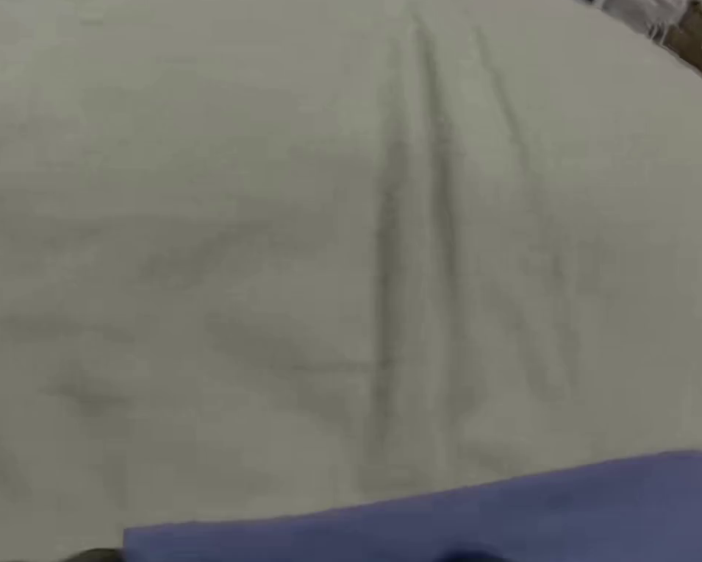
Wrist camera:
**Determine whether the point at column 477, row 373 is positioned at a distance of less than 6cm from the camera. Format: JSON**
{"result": false}

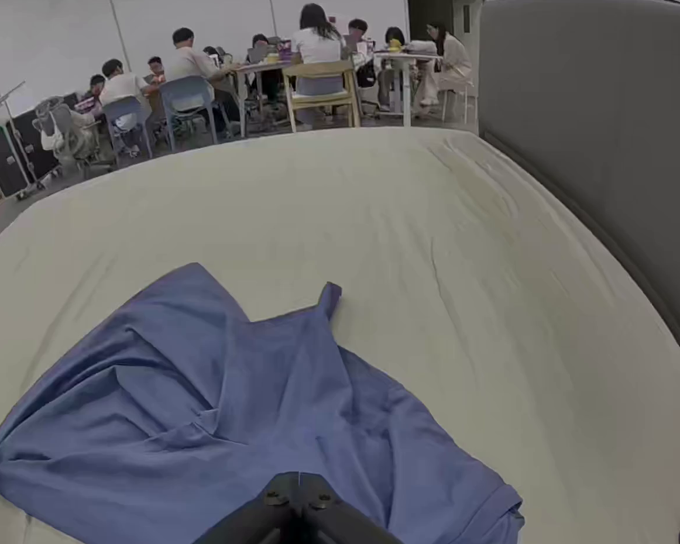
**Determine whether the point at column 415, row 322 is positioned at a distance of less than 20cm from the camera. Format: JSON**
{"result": false}

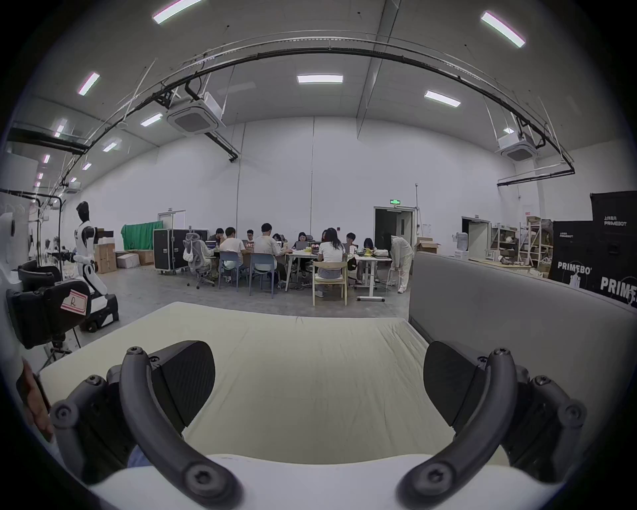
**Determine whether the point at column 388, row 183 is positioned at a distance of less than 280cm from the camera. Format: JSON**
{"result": false}

